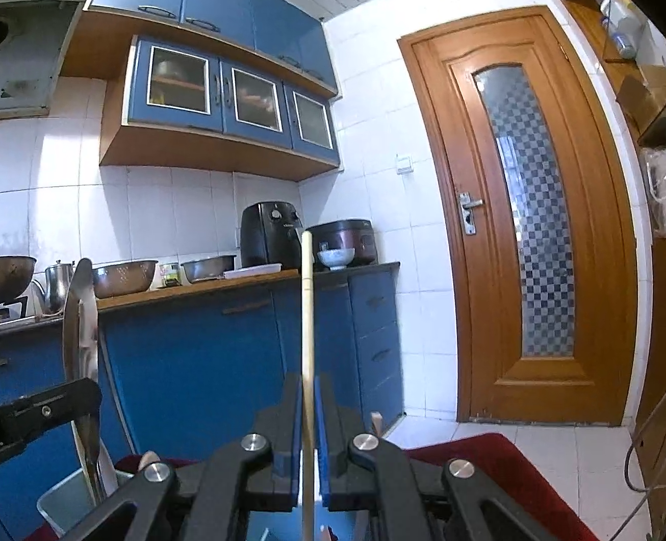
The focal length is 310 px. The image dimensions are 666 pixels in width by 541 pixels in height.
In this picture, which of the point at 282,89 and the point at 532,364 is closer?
the point at 532,364

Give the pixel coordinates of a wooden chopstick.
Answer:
(307, 316)

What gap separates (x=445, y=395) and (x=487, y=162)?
3.554ft

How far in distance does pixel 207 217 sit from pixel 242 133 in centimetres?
40.5

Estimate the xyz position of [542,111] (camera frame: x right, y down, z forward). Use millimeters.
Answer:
(910, -704, 999)

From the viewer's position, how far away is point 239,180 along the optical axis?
56.10 inches

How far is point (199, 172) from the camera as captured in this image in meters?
1.247

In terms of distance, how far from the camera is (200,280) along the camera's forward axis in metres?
0.972

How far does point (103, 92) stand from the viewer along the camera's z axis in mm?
865

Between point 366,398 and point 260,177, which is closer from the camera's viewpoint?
point 366,398

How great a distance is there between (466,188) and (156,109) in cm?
122.2

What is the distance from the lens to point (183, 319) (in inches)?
24.28

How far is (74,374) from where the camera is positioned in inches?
4.57

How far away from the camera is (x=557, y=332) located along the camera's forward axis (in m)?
1.056

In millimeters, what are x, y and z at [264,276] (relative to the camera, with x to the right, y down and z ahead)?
(-176, 15, 801)

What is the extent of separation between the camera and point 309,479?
0.306 ft

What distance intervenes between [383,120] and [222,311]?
4.097ft

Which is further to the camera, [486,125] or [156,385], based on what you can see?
[486,125]
